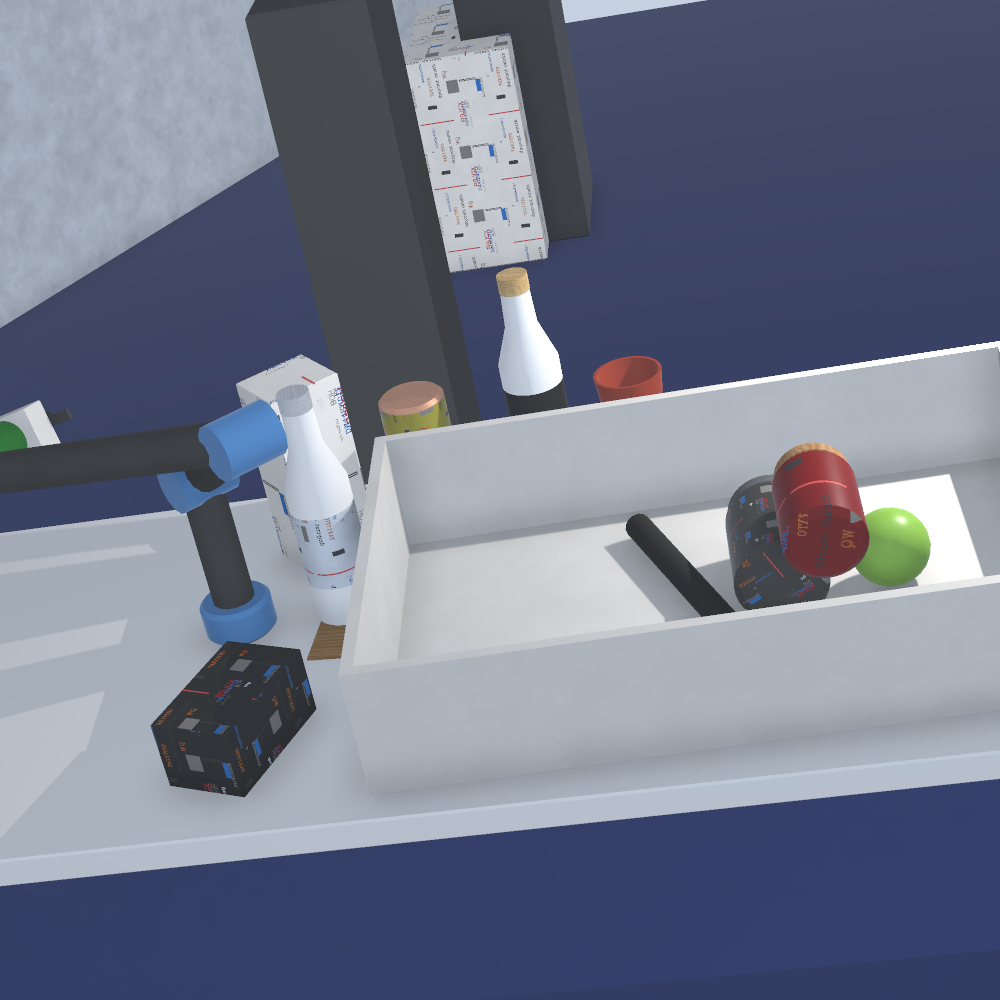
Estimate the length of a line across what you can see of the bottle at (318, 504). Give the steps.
Actual size ≈ 5.9 cm
Opposite edges: (289, 512), (352, 496)
Apparent size = √((352 − 289)² + (512 − 496)²) = 65 px
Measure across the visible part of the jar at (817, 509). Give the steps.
Actual size ≈ 6.8 cm
Opposite edges: (777, 517), (860, 502)
Apparent size = √((860 − 777)² + (517 − 502)²) = 84 px
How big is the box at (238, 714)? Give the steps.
Actual size ≈ 15.5 cm
Opposite edges: (175, 786), (297, 649)
Apparent size = √((297 − 175)² + (786 − 649)²) = 183 px
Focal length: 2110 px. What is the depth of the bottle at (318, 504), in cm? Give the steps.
Depth = focal length × actual size / apparent size = 2110 × 5.9 / 65 = 191.5 cm
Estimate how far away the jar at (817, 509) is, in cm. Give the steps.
Depth = focal length × actual size / apparent size = 2110 × 6.8 / 84 = 170.8 cm
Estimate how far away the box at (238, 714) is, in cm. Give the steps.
Depth = focal length × actual size / apparent size = 2110 × 15.5 / 183 = 178.7 cm
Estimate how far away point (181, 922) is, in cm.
295.3
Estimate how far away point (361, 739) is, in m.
1.699
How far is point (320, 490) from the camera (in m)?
1.894
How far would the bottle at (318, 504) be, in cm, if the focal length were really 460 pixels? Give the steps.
Depth = focal length × actual size / apparent size = 460 × 5.9 / 65 = 41.8 cm
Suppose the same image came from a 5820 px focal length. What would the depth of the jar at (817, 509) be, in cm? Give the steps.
Depth = focal length × actual size / apparent size = 5820 × 6.8 / 84 = 471.1 cm
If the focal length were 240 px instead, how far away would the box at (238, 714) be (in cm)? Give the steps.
Depth = focal length × actual size / apparent size = 240 × 15.5 / 183 = 20.3 cm
